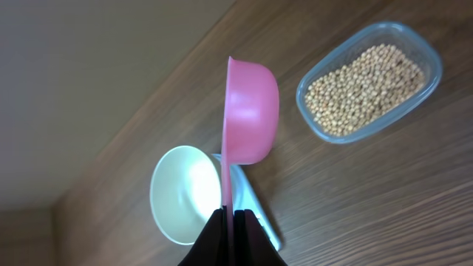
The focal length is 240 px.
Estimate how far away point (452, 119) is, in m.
0.304
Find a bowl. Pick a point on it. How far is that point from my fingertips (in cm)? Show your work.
Where the fingertips would meet: at (233, 220), depth ≈ 9.5 cm
Bowl: at (383, 32), depth ≈ 30.5 cm
Forward = object depth - fingertip depth = 30.5 - 9.5 = 21.0 cm
Right of the fingertips ≈ 19.2 cm
Down from the fingertips ≈ -16.3 cm
Total distance = sqrt(forward^2 + right^2 + down^2) = sqrt(21.0^2 + 19.2^2 + (-16.3)^2) = 32.8 cm
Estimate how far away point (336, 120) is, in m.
0.322
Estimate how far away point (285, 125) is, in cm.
43.1
